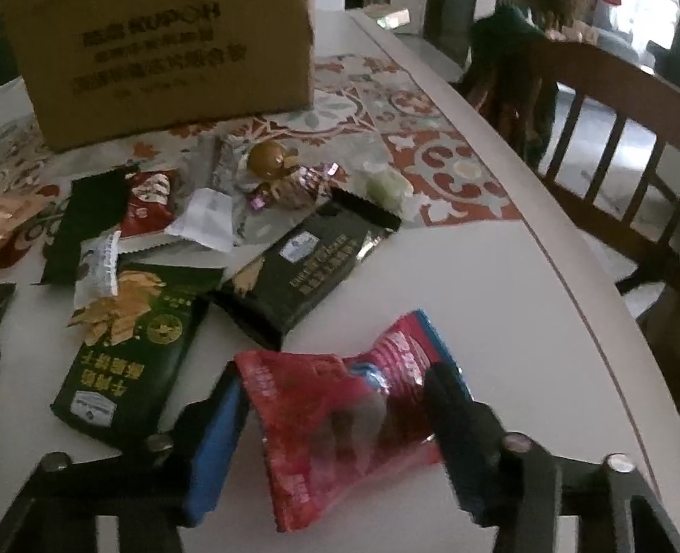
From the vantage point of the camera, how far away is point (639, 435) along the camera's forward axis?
4.53 inches

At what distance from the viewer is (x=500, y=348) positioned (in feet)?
0.480

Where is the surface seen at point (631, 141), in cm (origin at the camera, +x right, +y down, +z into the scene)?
(207.5, -94.4, 197.9)

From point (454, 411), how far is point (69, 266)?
183 mm

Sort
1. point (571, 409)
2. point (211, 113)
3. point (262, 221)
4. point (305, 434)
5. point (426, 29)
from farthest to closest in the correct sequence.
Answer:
1. point (426, 29)
2. point (211, 113)
3. point (262, 221)
4. point (571, 409)
5. point (305, 434)

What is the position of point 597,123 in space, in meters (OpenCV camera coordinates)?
(1.816, -1.062, 2.058)

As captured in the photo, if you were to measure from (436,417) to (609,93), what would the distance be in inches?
16.65

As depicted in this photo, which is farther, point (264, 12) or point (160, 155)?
point (160, 155)

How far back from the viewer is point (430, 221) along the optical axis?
0.194 m

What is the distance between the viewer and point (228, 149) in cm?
21.6

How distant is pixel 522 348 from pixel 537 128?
395 millimetres

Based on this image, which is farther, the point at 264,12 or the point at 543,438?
the point at 264,12

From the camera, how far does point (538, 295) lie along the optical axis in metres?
0.164

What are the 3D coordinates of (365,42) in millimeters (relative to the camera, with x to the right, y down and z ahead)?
(33, -296, 414)

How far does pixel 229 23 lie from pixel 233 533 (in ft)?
0.893

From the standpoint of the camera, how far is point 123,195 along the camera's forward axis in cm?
18.7

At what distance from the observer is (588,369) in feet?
0.453

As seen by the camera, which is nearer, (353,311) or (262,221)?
(353,311)

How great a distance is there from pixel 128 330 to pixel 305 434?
82mm

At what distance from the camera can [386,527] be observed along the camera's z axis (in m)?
0.103

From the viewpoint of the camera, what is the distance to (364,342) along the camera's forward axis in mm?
148

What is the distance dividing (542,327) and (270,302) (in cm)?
11.9

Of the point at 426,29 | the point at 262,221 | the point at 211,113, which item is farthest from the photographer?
the point at 426,29
